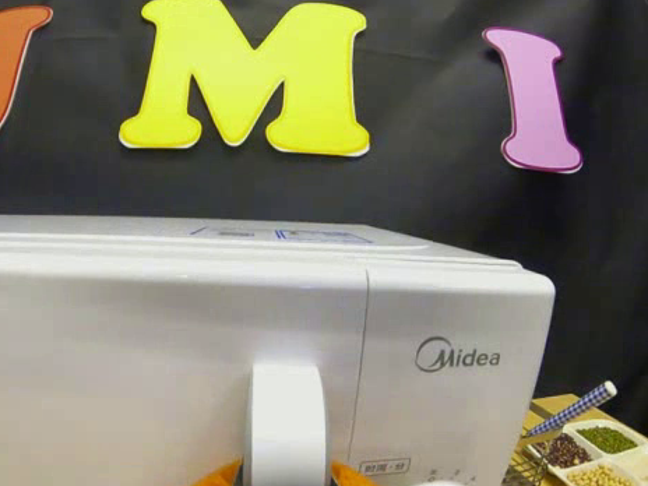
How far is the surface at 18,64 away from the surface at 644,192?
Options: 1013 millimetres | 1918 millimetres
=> 1013 millimetres
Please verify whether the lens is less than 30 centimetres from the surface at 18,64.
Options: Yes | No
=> No
